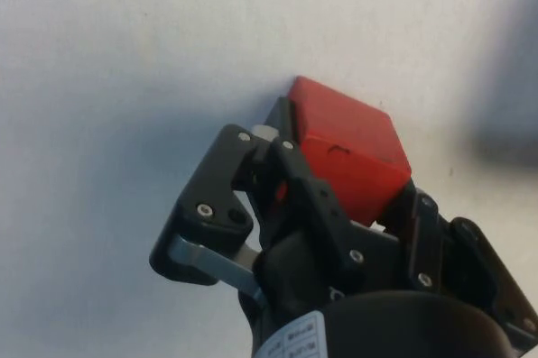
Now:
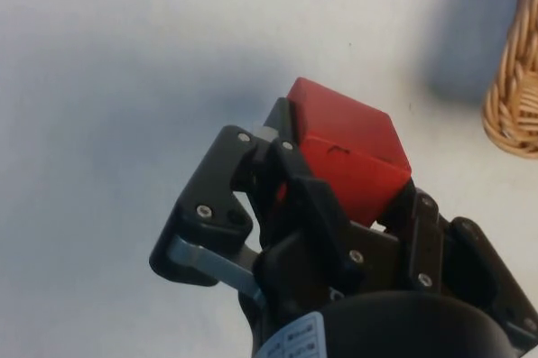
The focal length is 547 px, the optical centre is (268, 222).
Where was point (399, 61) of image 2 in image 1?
[440, 122]
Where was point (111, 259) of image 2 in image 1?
[102, 335]
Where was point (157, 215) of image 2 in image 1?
[154, 288]
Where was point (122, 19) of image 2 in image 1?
[109, 78]
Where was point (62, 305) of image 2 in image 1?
out of view
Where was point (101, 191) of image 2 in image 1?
[88, 265]
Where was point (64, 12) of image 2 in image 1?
[39, 70]
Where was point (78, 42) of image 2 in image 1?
[56, 105]
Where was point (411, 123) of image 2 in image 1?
[451, 189]
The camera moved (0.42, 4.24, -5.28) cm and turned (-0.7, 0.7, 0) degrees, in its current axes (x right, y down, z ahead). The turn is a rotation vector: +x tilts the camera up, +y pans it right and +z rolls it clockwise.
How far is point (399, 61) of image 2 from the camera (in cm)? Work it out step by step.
Same point in image 1: (440, 122)
Lens distortion: small
Without the rotation = (440, 122) rotated by (0.7, -0.7, 0) degrees = (433, 115)
Parallax in y = 115 - 61 = 54 px
Pixels from centre = 115 - 222 = -107 px
Depth = (focal length * move down - pixels from centre * move ahead) / parallax = (547 * 4.24 - (-107) * (-5.28)) / 54 = (2319.28 - 564.96) / 54 = 1754.32 / 54 = 32.5 cm
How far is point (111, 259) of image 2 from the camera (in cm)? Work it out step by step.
Same point in image 1: (102, 335)
Lens distortion: small
Without the rotation = (102, 335) rotated by (0.7, -0.7, 0) degrees = (95, 328)
Parallax in y = 328 - 259 = 69 px
Pixels from centre = 328 - 222 = 106 px
Depth = (focal length * move down - pixels from centre * move ahead) / parallax = (547 * 4.24 - 106 * (-5.28)) / 69 = (2319.28 - (-559.68)) / 69 = 2878.96 / 69 = 41.7 cm
